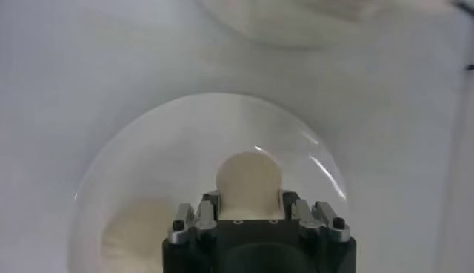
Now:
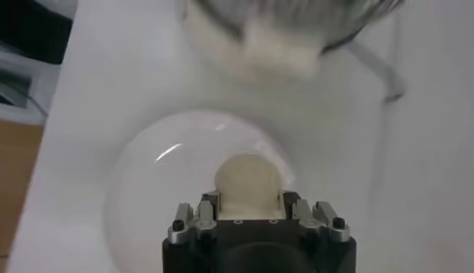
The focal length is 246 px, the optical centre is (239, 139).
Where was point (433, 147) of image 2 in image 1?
out of view
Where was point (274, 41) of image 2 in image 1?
out of view
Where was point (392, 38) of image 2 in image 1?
out of view
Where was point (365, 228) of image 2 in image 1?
[451, 254]
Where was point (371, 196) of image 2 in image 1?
[459, 209]
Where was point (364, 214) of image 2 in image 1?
[448, 233]
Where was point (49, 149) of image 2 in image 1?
out of view
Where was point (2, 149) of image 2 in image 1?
out of view
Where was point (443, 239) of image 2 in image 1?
out of view
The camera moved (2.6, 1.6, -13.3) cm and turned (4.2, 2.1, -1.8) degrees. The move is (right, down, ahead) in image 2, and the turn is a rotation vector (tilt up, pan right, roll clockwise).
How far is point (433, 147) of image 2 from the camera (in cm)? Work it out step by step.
Match in image 1: out of view, so can't triangulate
Depth by eye: about 48.0 cm
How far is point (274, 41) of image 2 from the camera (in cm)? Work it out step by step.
Match in image 1: out of view, so can't triangulate
Depth by eye: about 24.3 cm
